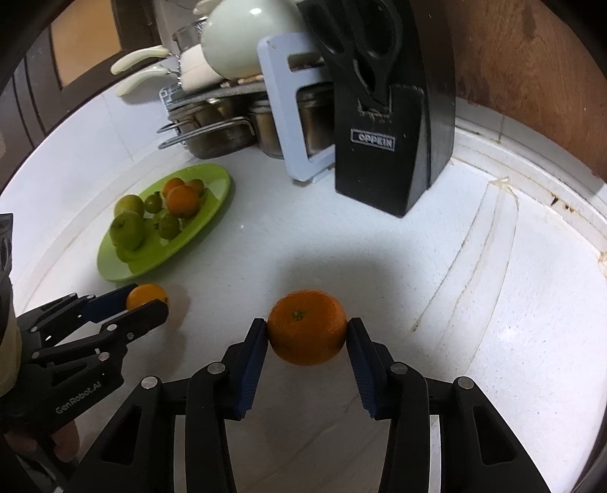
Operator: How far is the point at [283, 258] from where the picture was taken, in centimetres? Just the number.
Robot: 19.6
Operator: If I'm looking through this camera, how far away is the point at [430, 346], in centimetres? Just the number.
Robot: 12.9
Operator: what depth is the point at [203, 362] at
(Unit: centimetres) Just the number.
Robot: 14.5
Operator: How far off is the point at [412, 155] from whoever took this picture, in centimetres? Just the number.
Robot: 15.6
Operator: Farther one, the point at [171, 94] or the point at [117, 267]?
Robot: point at [171, 94]
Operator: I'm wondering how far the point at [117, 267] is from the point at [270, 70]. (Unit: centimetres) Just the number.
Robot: 26.4
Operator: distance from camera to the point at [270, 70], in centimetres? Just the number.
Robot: 14.7
